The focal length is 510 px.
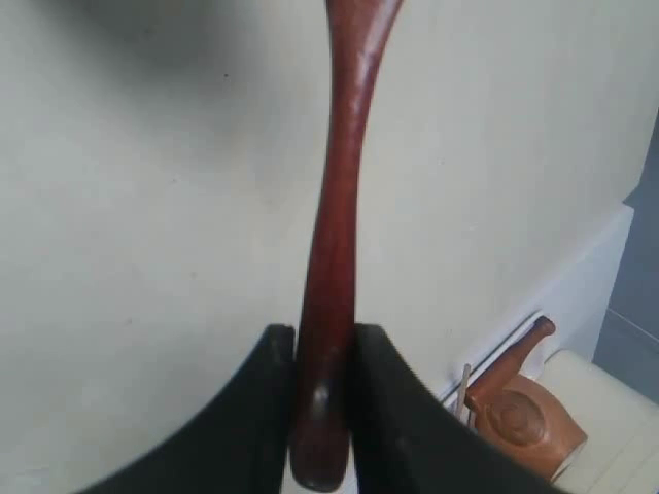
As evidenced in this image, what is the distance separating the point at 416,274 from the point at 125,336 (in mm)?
239

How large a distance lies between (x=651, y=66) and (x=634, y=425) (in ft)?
1.434

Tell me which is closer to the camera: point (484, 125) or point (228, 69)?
point (228, 69)

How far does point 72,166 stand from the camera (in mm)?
201

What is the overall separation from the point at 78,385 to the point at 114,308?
0.046 metres

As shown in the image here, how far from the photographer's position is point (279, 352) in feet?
0.327

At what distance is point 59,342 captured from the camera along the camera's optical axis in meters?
0.235

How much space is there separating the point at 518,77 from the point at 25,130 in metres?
0.320

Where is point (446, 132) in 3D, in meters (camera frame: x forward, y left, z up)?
(0.349, -0.081, 0.064)

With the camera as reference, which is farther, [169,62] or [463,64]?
[463,64]

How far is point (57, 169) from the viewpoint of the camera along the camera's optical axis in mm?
198

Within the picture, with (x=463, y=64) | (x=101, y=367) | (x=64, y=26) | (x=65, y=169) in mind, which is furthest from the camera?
(x=463, y=64)

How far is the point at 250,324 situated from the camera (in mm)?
315

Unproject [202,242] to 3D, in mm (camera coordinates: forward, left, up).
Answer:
(260, 64, -8)

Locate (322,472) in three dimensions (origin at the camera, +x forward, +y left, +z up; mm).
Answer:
(111, 1, -53)

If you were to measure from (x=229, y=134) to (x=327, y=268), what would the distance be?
14.6 centimetres

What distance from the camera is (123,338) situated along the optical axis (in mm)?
257

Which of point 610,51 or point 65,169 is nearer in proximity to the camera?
point 65,169

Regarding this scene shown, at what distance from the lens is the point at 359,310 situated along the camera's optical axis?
391mm

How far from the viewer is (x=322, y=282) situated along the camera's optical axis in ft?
0.365

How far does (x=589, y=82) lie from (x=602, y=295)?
0.450 m

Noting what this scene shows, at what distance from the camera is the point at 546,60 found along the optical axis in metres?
0.385

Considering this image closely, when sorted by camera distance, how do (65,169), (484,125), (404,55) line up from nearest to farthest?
(65,169) → (404,55) → (484,125)
